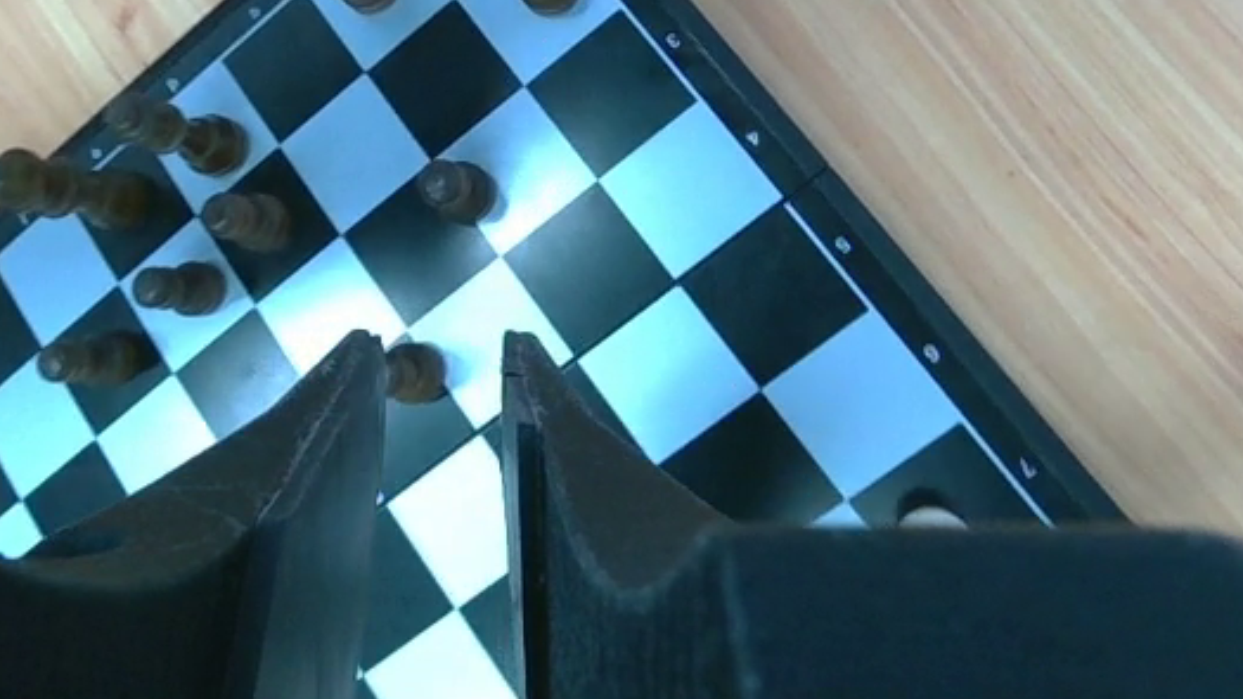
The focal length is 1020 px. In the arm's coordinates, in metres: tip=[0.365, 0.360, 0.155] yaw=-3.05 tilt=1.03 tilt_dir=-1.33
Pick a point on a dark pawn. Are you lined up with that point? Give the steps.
Dark pawn: at (185, 290)
Spot straight below the gripper: (577, 368)
Error right in the image ≈ -0.102 m
Error up in the image ≈ 0.020 m
Image right, in the arm's axes = (cos(yaw), sin(yaw)) = (cos(-3.05), sin(-3.05)) = (-0.996, -0.091)
Image up, in the arm's axes = (-sin(yaw), cos(yaw)) = (0.091, -0.996)
Move = error right × image right + error up × image up = -0.102 × (-0.996, -0.091) + 0.020 × (0.091, -0.996) = (0.103, -0.011) m
Goal = tip + move = (0.365, 0.360) + (0.103, -0.011) = (0.468, 0.349) m
Length of the move = √(0.103² + (-0.011)²) = 0.104 m
Lined up (within 0.02 m)? 0.104 ≥ 0.02, so no
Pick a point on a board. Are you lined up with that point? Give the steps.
Board: at (680, 249)
Spot straight below the gripper: (577, 368)
Error right in the image ≈ 0.029 m
Error up in the image ≈ 0.028 m
Image right, in the arm's axes = (cos(yaw), sin(yaw)) = (cos(-3.05), sin(-3.05)) = (-0.996, -0.091)
Image up, in the arm's axes = (-sin(yaw), cos(yaw)) = (0.091, -0.996)
Move = error right × image right + error up × image up = 0.029 × (-0.996, -0.091) + 0.028 × (0.091, -0.996) = (-0.026, -0.031) m
Goal = tip + move = (0.365, 0.360) + (-0.026, -0.031) = (0.339, 0.329) m
Length of the move = √((-0.026)² + (-0.031)²) = 0.040 m
Lined up (within 0.02 m)? 0.040 ≥ 0.02, so no
